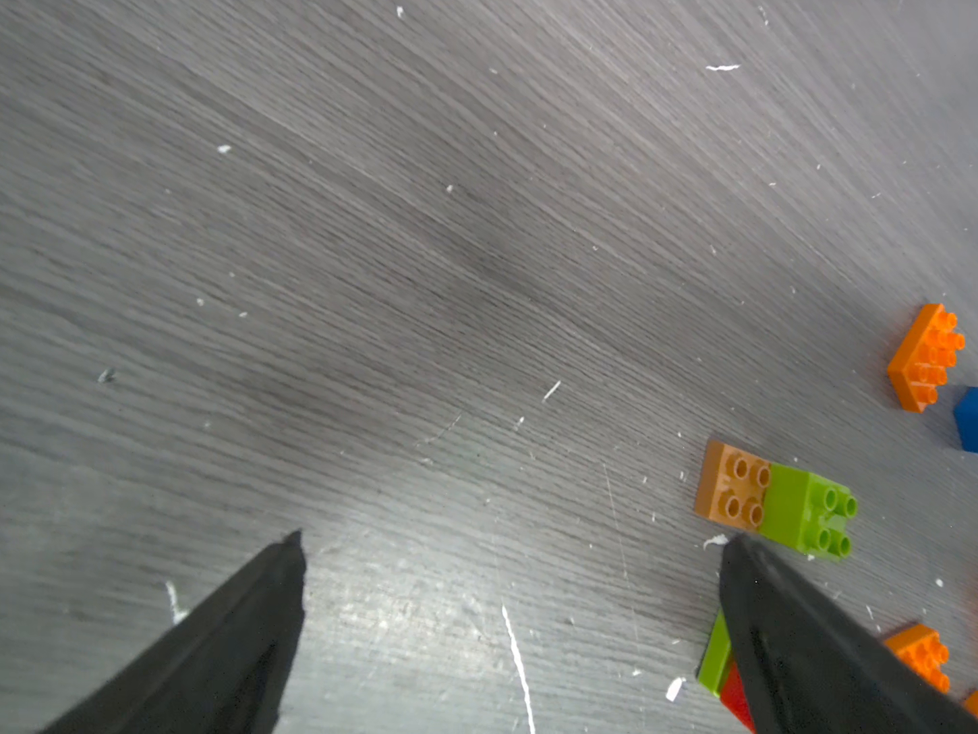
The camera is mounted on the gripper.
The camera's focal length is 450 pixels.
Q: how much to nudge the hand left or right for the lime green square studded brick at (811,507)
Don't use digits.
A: Right by fourteen centimetres.
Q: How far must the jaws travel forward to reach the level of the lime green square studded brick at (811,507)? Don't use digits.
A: Eight centimetres.
